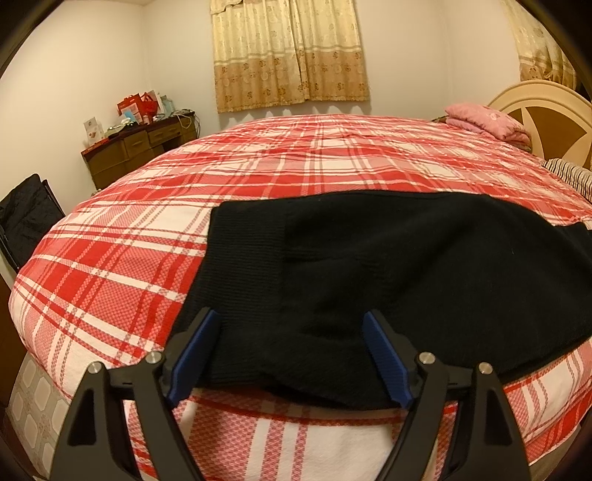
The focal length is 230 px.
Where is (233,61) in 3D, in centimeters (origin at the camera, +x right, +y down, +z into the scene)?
(-54.6, -189.0, 159.6)

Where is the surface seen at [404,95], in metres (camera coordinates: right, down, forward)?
(1.140, -1.549, 1.619)

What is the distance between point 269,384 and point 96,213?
299mm

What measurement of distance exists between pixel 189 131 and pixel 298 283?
2.446 meters

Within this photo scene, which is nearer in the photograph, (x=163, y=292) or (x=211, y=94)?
(x=163, y=292)

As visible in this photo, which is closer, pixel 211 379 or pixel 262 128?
pixel 211 379

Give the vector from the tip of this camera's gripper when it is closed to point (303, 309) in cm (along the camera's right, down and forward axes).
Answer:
(0.7, -0.7, -2.1)

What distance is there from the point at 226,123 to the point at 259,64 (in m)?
0.733

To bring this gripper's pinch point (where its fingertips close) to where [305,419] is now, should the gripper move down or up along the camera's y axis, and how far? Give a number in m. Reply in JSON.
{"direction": "down", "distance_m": 0.043}

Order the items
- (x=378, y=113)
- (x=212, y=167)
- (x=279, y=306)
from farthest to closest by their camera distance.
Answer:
(x=378, y=113) > (x=212, y=167) > (x=279, y=306)

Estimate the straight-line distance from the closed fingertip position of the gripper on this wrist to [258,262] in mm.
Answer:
34

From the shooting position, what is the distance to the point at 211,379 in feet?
0.289

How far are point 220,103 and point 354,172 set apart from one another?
7.543ft

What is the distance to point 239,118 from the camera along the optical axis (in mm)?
2031

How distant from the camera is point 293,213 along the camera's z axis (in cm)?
15.4

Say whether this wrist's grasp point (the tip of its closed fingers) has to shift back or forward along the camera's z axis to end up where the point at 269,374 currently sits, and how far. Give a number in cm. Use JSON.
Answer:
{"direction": "back", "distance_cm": 4.4}

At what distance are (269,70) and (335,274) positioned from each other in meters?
2.331

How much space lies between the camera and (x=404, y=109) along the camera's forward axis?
1.712 m

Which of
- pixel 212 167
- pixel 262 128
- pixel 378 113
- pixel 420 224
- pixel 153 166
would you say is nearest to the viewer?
pixel 420 224

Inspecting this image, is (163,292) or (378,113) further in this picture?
(378,113)

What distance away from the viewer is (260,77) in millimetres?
1704

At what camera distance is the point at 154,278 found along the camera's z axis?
14.1 cm

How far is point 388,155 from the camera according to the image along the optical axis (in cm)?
32.7

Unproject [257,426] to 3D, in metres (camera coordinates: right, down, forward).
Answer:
(-0.015, 0.081, 0.082)

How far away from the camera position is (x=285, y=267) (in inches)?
5.17

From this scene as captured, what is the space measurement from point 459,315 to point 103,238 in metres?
0.296

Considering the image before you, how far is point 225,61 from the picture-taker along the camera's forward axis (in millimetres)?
1600
